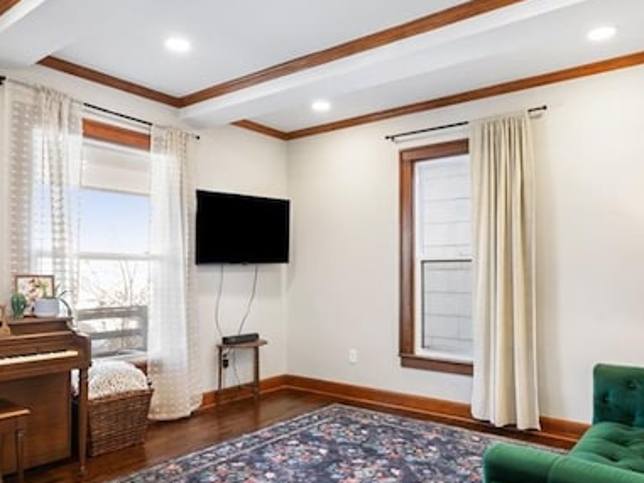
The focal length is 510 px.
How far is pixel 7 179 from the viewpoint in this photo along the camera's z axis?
3.45 meters

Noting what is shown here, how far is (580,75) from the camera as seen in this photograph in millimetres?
3718

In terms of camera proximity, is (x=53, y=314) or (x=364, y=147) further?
(x=364, y=147)

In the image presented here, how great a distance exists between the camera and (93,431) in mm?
3347

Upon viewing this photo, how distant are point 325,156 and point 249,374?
2.32 m

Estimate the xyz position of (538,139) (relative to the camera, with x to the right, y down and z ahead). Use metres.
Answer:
(1.67, -0.78, 3.93)

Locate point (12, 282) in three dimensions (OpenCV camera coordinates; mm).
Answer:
(-1983, 279, 3386)

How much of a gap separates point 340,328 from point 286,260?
89cm

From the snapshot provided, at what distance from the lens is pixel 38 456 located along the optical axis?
3.17 metres

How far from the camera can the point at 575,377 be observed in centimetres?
360

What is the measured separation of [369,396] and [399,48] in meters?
3.07

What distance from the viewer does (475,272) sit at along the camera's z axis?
4.03 meters

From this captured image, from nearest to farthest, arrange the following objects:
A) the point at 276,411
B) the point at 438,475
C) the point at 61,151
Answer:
the point at 438,475 → the point at 61,151 → the point at 276,411

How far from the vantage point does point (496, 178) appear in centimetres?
399

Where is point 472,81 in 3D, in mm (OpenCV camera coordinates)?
(1183, -1233, 4051)

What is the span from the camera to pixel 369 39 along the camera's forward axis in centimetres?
334

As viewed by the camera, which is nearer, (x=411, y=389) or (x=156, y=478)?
(x=156, y=478)

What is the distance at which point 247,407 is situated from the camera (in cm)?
456

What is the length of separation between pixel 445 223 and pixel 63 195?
302 centimetres

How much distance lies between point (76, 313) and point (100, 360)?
0.44m

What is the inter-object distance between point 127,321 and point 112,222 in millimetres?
813

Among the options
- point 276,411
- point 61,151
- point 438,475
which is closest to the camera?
point 438,475
